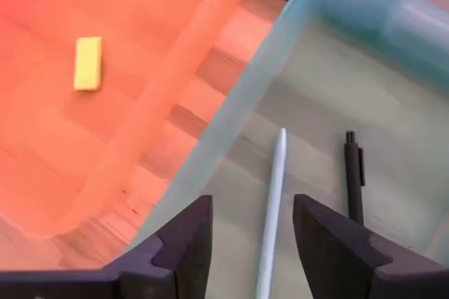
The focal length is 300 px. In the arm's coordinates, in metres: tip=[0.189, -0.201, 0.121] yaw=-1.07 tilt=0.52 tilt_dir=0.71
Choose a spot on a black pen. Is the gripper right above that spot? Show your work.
Black pen: pixel (352, 176)
Spot straight below the gripper: (261, 204)
Error right in the picture ≈ 0.069 m
Error up in the picture ≈ 0.020 m
Picture right, in the arm's axes = (cos(yaw), sin(yaw)) = (cos(-1.07), sin(-1.07)) = (0.480, -0.877)
Picture up, in the arm's axes = (-sin(yaw), cos(yaw)) = (0.877, 0.480)
Move = error right × picture right + error up × picture up = 0.069 × (0.480, -0.877) + 0.020 × (0.877, 0.480) = (0.051, -0.051) m
Target = tip + move = (0.189, -0.201) + (0.051, -0.051) = (0.240, -0.252) m
Length of the move = √(0.051² + (-0.051)²) = 0.072 m
Lined up (within 0.02 m)? 0.072 ≥ 0.02, so no
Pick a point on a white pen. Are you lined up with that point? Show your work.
White pen: pixel (270, 221)
Spot straight below the gripper: (261, 204)
Error right in the picture ≈ 0.008 m
Error up in the picture ≈ -0.013 m
Picture right, in the arm's axes = (cos(yaw), sin(yaw)) = (cos(-1.07), sin(-1.07)) = (0.480, -0.877)
Picture up, in the arm's axes = (-sin(yaw), cos(yaw)) = (0.877, 0.480)
Move = error right × picture right + error up × picture up = 0.008 × (0.480, -0.877) + (-0.013) × (0.877, 0.480) = (-0.008, -0.013) m
Target = tip + move = (0.189, -0.201) + (-0.008, -0.013) = (0.181, -0.214) m
Length of the move = √((-0.008)² + (-0.013)²) = 0.015 m
Lined up (within 0.02 m)? 0.015 < 0.02, so yes
